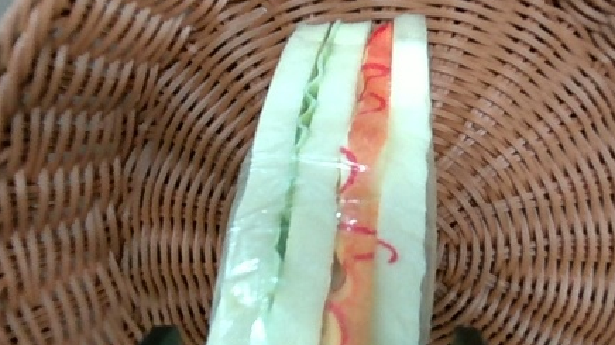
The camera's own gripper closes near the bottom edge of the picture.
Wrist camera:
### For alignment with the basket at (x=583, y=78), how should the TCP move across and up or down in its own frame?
right by 0.096 metres / up by 0.079 metres

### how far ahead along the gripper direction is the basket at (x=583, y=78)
approx. 0.054 metres

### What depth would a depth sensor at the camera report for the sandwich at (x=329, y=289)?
approx. 0.129 metres

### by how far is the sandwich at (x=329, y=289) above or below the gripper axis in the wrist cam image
up by 0.029 metres

